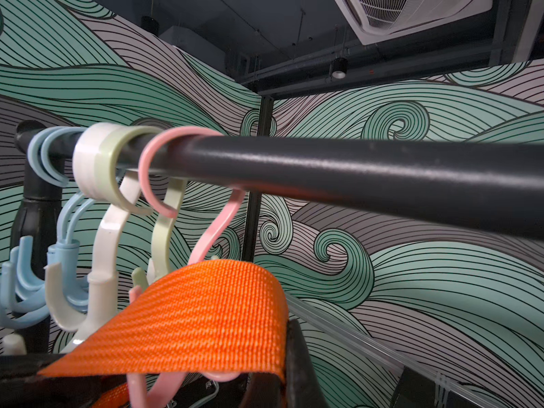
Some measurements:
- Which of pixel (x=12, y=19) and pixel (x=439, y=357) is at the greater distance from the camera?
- Pixel (x=439, y=357)
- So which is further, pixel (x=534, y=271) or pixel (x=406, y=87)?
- Pixel (x=406, y=87)
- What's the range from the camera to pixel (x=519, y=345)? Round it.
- Approx. 37 centimeters
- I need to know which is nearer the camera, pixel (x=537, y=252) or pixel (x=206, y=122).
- Pixel (x=537, y=252)
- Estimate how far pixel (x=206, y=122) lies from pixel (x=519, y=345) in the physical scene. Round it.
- Approx. 76 centimeters
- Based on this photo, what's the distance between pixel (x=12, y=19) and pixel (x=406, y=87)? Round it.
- Approx. 69 centimeters
